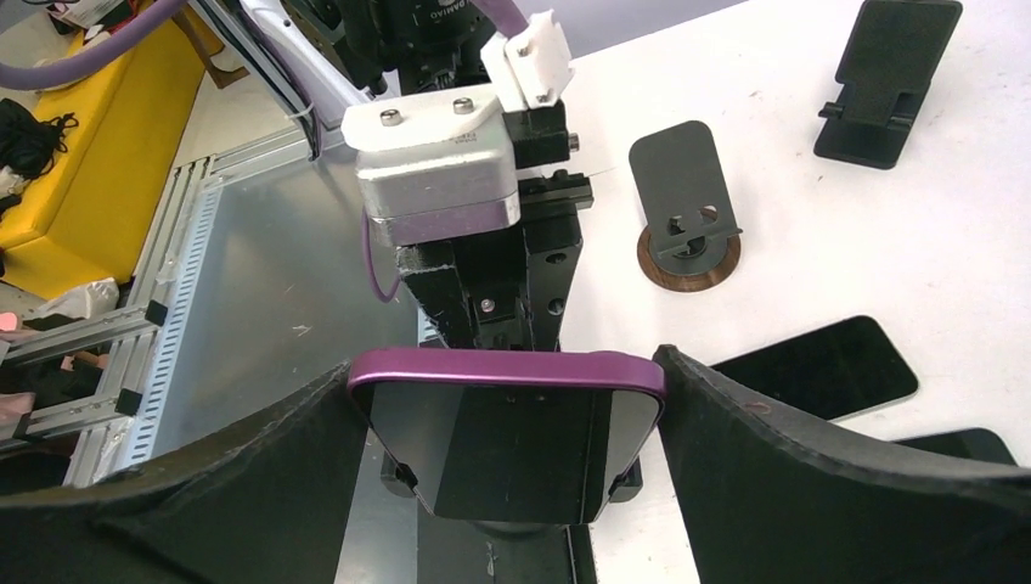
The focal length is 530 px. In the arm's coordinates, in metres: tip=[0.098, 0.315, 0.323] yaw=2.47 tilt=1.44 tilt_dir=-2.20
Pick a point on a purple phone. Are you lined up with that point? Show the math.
Purple phone: pixel (513, 467)
Going straight down, the gripper lands at: (638, 524)
Gap right in the picture ≈ -0.003 m
Gap up in the picture ≈ -0.027 m (as if seen from straight overhead; perspective puts the point's pixel above the landing spot)
Picture right, in the arm's axes = (cos(yaw), sin(yaw)) = (cos(2.47), sin(2.47)) = (-0.783, 0.622)
Picture up, in the arm's axes = (-sin(yaw), cos(yaw)) = (-0.622, -0.783)
Move = gap right × picture right + gap up × picture up = -0.003 × (-0.783, 0.622) + (-0.027) × (-0.622, -0.783) = (0.019, 0.019) m
New position = tip + move = (0.098, 0.315) + (0.019, 0.019) = (0.117, 0.334) m
Distance to move = √(0.019² + 0.019²) = 0.027 m
Lined up (within 0.02 m)? 0.027 ≥ 0.02, so no
